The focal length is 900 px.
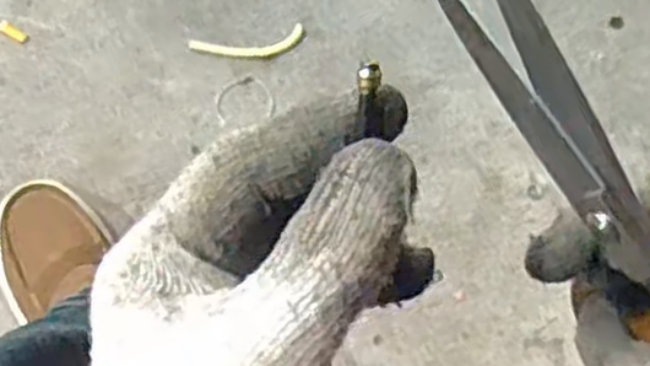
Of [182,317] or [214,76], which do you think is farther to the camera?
[214,76]

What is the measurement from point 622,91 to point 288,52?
346mm

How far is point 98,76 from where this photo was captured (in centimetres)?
90.8

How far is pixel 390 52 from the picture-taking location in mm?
933

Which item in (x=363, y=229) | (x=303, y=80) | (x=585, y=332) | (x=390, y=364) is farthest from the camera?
(x=303, y=80)

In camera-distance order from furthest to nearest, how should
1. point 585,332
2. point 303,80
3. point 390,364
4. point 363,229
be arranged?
point 303,80, point 390,364, point 585,332, point 363,229

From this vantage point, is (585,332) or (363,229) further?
(585,332)

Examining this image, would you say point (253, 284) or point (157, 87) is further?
point (157, 87)

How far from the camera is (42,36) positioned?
3.004 feet

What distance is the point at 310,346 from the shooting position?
23.3cm

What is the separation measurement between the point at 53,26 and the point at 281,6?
0.242 m

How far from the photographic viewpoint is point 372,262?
23.9 centimetres

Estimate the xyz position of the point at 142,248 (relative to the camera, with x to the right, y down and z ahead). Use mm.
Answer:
(-52, 19, 257)

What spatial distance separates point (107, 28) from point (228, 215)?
0.717 meters

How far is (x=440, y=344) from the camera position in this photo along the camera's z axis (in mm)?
851

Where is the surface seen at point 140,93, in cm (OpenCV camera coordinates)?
(-19.0, -9.1, 90.9)

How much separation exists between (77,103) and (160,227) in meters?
0.680

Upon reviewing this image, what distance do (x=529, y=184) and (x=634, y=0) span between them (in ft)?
0.818

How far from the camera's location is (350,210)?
0.240m

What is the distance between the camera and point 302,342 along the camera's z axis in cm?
23.2

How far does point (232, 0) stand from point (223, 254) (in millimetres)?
721

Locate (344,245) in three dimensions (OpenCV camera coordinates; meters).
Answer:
(0.005, 0.016, 0.238)

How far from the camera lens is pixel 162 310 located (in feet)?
0.807
